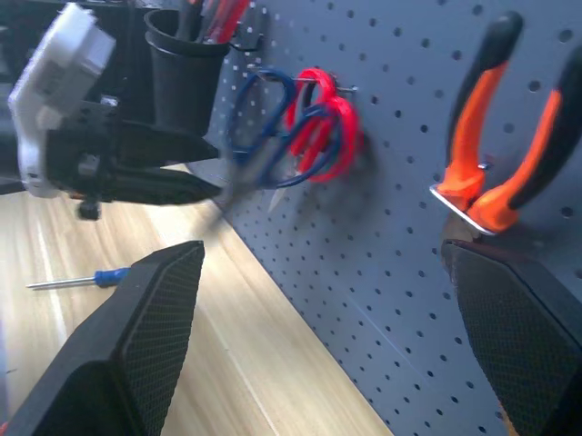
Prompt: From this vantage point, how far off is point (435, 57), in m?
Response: roughly 0.22 meters

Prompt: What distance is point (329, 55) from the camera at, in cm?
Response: roughly 29 centimeters

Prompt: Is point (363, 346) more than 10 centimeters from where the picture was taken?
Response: yes

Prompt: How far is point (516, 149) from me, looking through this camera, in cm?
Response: roughly 19 centimeters

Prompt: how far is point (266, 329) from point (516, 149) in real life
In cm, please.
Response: roughly 31 centimeters

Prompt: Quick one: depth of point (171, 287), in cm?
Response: roughly 8 centimeters

